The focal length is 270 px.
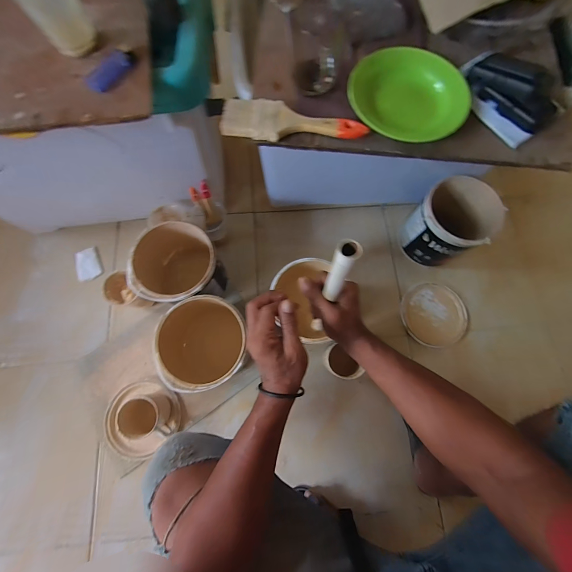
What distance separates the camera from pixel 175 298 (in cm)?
57.4

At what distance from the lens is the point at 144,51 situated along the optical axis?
1.311 feet

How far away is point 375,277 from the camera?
2.554ft

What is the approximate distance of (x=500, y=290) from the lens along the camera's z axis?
0.80 metres

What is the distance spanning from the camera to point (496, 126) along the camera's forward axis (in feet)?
1.34

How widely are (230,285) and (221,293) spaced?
0.108 ft

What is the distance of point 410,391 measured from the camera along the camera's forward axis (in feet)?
1.23

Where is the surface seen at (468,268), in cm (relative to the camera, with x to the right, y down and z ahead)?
(53.7, -5.2, 80.0)

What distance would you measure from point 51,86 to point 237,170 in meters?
0.50

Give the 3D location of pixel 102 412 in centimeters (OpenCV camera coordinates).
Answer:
(-45.6, 31.5, 67.6)

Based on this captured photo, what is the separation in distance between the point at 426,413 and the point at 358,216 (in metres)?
0.60

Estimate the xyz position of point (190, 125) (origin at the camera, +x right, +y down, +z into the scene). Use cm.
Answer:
(-17.9, -30.1, 50.9)

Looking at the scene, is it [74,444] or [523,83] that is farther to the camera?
[74,444]

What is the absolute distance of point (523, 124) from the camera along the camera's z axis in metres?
0.40

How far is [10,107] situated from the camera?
36.7 cm

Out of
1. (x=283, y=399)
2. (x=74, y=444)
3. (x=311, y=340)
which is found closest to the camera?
(x=283, y=399)

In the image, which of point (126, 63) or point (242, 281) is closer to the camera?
point (126, 63)

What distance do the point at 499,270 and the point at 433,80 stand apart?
62.0 cm

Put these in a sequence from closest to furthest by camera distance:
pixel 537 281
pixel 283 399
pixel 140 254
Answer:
pixel 283 399 < pixel 140 254 < pixel 537 281

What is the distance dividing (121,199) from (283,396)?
870mm

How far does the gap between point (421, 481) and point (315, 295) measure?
1.993 feet

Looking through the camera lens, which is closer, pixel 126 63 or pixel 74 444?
pixel 126 63

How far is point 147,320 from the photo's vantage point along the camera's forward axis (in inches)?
28.70
